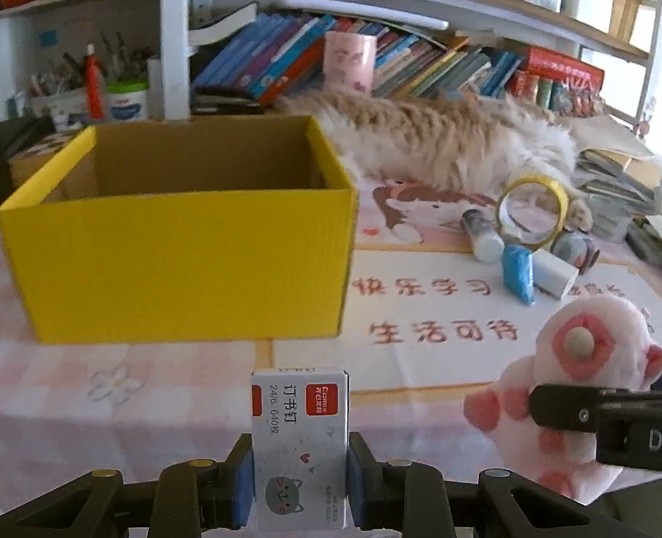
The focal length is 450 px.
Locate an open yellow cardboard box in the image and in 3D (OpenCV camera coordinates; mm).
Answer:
[183,240], at (-90, -19, 266)

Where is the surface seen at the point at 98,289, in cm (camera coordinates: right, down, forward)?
(-15.7, 1.0, 27.3)

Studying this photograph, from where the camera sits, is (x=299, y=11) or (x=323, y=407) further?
(x=299, y=11)

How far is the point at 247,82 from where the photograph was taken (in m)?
0.765

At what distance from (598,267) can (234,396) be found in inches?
18.49

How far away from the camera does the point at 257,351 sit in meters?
0.311

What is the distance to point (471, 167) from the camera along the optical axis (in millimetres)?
613

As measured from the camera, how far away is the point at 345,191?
26.8 cm

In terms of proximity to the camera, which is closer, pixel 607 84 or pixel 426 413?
pixel 426 413

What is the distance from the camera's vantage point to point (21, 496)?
0.280 metres

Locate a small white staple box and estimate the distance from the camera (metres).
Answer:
(300, 449), 0.121 metres

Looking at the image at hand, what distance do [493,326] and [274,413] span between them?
0.289 meters

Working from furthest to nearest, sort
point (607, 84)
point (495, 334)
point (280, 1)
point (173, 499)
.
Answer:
1. point (607, 84)
2. point (280, 1)
3. point (495, 334)
4. point (173, 499)

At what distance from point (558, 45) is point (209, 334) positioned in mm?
1128

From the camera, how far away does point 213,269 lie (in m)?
0.281

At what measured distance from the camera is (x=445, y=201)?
1.936 feet

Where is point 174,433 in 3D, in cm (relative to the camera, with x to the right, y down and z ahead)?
(-9.7, 10.0, 25.1)

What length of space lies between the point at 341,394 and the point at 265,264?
172 millimetres

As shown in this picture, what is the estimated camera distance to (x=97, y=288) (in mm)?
273
